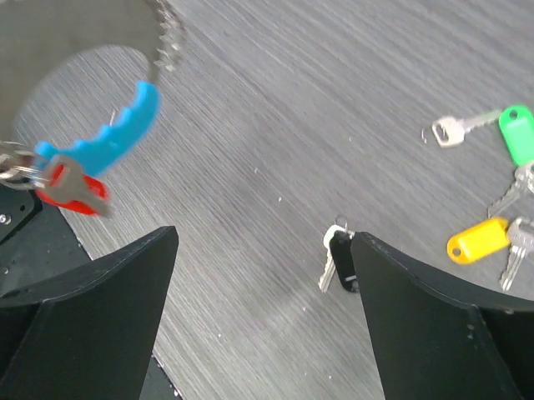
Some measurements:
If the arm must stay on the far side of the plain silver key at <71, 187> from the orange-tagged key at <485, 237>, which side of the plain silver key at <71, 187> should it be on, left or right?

left

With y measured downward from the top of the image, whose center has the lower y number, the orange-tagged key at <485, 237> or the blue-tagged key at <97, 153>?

the blue-tagged key

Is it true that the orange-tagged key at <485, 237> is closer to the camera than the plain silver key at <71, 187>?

no

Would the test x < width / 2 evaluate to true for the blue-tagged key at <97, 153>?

yes

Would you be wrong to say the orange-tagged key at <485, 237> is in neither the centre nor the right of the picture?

yes

